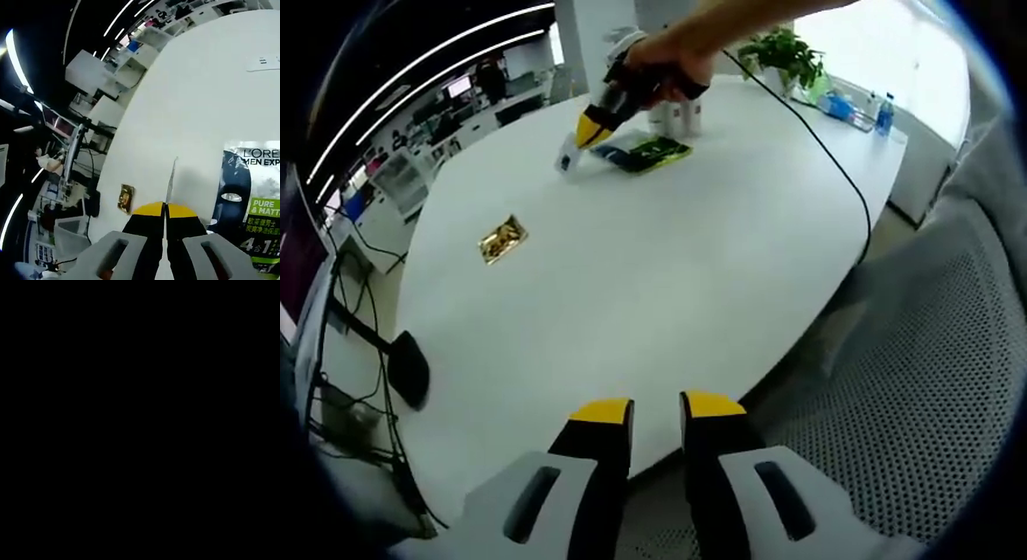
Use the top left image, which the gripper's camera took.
When you look at this picture and think about how far things are from the camera, which would you say is nearer, the surface at 100,94 or the surface at 84,199?
The surface at 84,199.
Which is closer: the surface at 221,76, the surface at 105,76?
The surface at 221,76.
Find the distance between the surface at 255,77 and the camera.
Approximately 11.3 cm.
The surface at 221,76 from the surface at 255,77, distance?
Approximately 7.2 cm.
The surface at 153,199 — depth?
Approximately 18.9 cm.
For this image, determine the depth of the surface at 202,183.
Approximately 13.6 cm.
I'm wondering how far the surface at 153,199 is from the surface at 100,94.
Approximately 429.9 cm.
